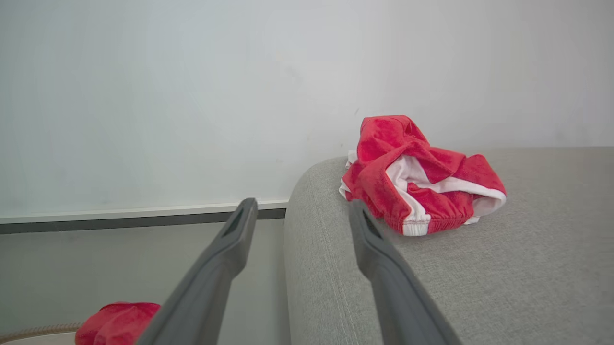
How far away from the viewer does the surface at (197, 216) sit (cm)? 69.8 cm
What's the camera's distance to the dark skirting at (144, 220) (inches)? 27.1 in
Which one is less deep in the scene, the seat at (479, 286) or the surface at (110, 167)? The seat at (479, 286)
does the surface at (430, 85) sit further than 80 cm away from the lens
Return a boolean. False
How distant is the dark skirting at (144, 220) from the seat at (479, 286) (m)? 0.803 m
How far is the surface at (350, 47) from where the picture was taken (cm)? 50.2 cm
